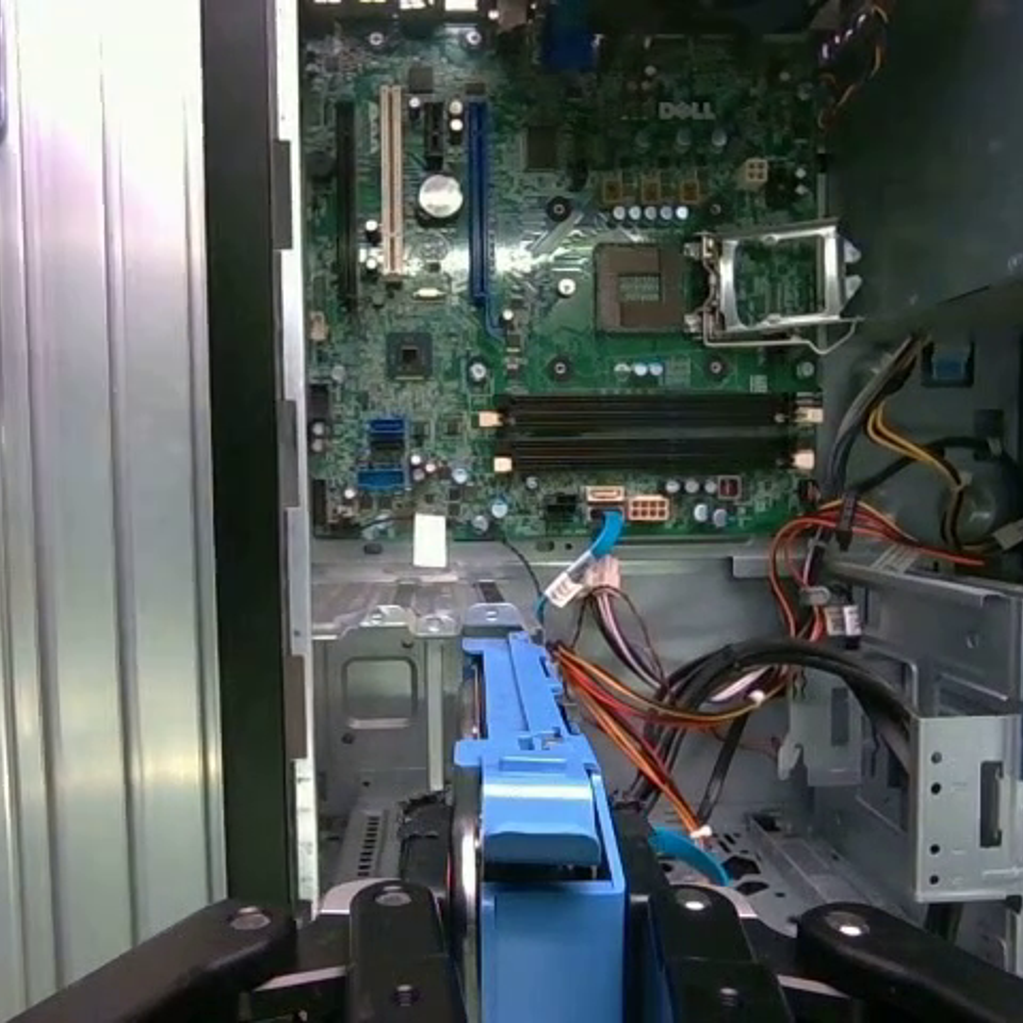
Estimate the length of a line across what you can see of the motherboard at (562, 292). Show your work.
True size ~ 22.0 cm
Endpoints: (562, 69), (562, 536)
Size in the image = 536 - 69 = 467 px
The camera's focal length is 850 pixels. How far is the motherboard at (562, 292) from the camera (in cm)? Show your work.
Depth = focal length * true size / size in the image = 850 * 22.0 / 467 = 40.0 cm
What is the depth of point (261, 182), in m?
0.24
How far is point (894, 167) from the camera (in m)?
0.35
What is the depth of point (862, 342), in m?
0.41
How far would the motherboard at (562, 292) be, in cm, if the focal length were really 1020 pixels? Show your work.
Depth = focal length * true size / size in the image = 1020 * 22.0 / 467 = 48.1 cm
